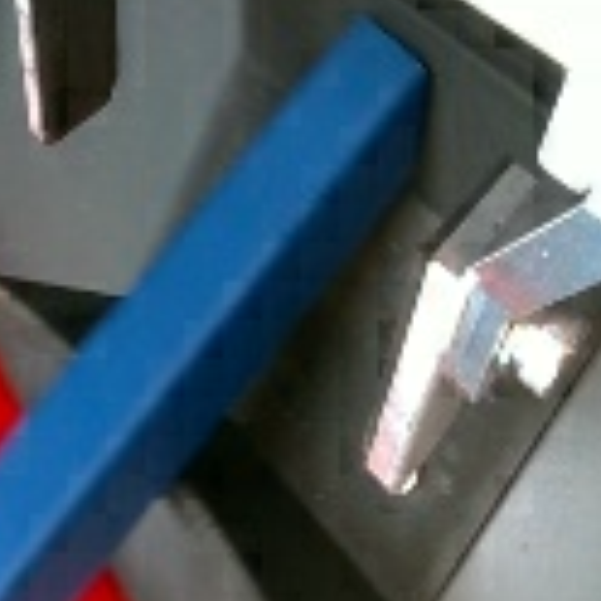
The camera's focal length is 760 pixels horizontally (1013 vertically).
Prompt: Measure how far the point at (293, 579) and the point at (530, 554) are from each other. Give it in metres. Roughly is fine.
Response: approx 0.06 m

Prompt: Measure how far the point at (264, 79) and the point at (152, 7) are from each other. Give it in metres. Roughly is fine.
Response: approx 0.05 m

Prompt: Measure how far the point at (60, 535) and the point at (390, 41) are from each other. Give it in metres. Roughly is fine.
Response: approx 0.11 m

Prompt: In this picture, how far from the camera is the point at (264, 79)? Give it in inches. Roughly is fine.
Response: Its depth is about 9 in.

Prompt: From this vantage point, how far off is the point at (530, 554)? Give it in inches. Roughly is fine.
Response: Around 8 in.

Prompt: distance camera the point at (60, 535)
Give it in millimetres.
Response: It's roughly 147 mm from the lens.

